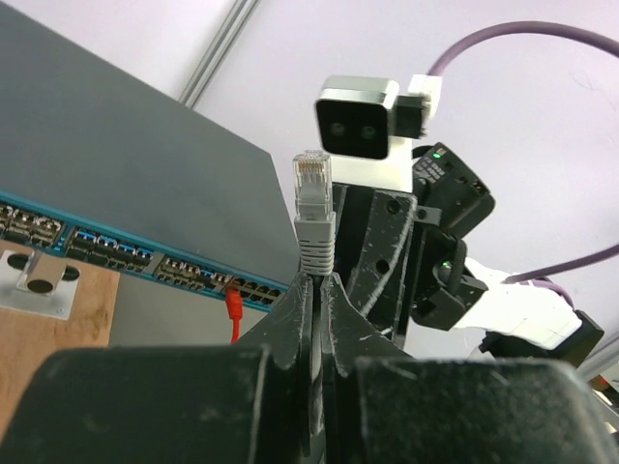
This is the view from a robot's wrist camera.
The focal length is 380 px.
| the surface at 456,37 range from camera | 71.0cm. |
| measured depth of the surface at 577,169 | 70.0cm. |
| 3D dist the surface at 589,164 to the surface at 227,68 | 76.8cm. |
| the surface at 589,164 distance from lens | 69.3cm. |
